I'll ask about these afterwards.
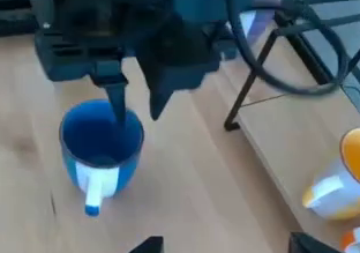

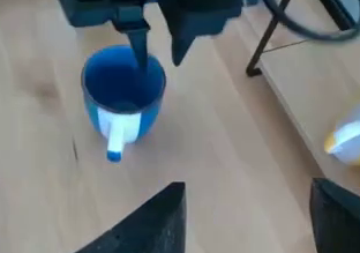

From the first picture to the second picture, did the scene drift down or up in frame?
up
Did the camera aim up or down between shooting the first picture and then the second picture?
down
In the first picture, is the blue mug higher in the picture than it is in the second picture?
no
